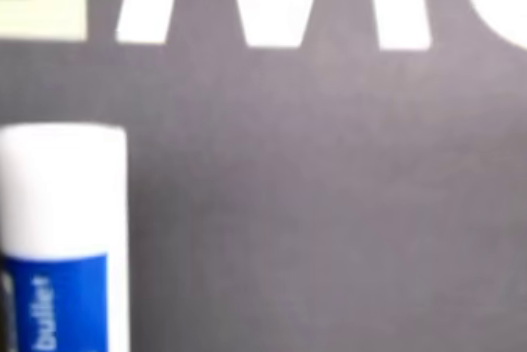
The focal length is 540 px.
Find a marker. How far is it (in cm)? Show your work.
Position in the image: (60, 172)
Edge pixels: (9, 341), (129, 339)
Size in pixels = √((129 - 9)² + (341 - 339)²) = 120 px
Physical size ≈ 1.7 cm
Distance from the camera = focal length × physical size / size in pixels = 540 × 1.7 / 120 = 7.7 cm
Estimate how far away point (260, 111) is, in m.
0.092
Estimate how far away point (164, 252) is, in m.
0.096
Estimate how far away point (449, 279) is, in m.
0.098
